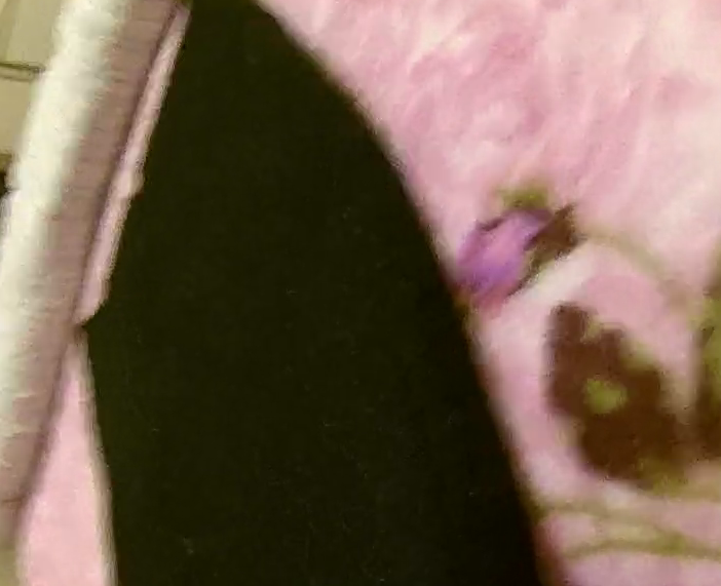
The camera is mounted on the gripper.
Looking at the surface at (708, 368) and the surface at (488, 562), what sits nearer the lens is the surface at (708, 368).
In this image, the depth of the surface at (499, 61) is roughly 21.8 centimetres.
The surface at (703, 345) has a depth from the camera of 13.3 centimetres.
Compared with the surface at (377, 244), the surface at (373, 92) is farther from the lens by 3.9 centimetres.
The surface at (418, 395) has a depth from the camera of 21.4 centimetres.
